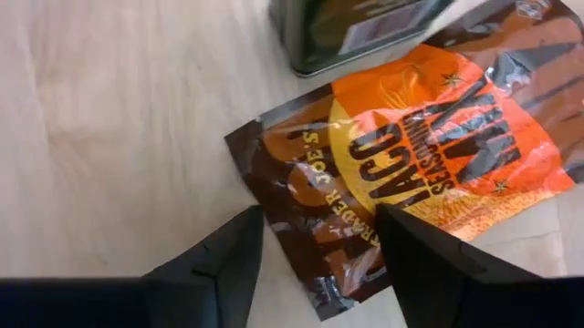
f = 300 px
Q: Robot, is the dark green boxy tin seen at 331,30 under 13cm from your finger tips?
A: yep
